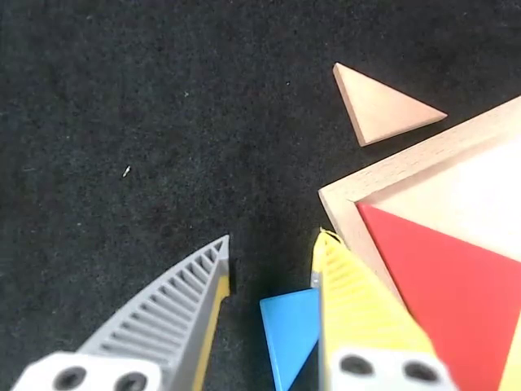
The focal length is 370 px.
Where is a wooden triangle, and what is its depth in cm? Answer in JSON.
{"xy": [379, 105], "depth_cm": 14.8}
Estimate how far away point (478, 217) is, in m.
0.14
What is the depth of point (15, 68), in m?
0.16
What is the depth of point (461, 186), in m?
0.14
